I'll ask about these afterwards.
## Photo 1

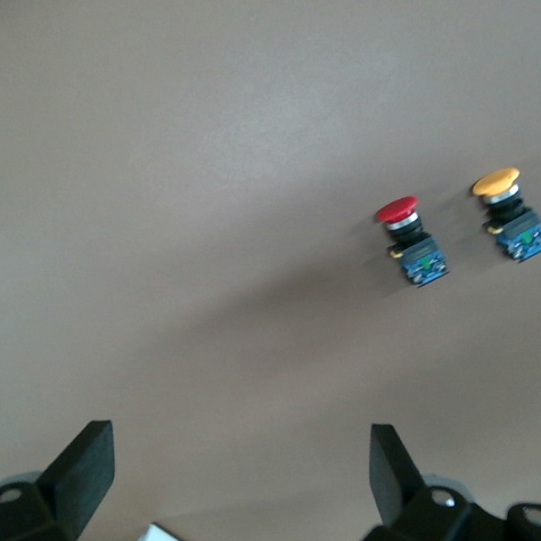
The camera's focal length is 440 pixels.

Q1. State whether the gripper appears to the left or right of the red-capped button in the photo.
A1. left

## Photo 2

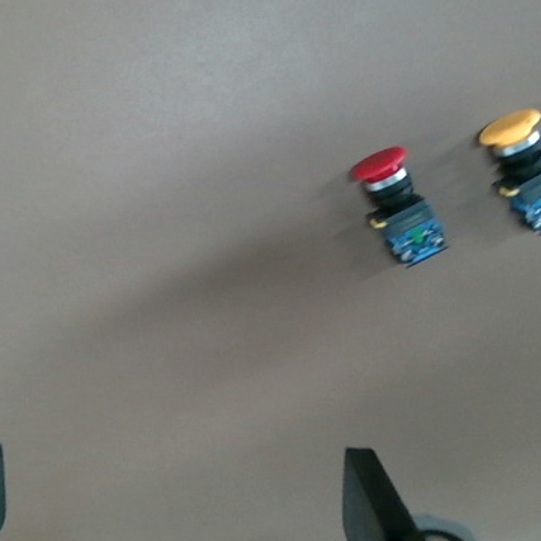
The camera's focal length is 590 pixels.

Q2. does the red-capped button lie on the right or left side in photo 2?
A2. right

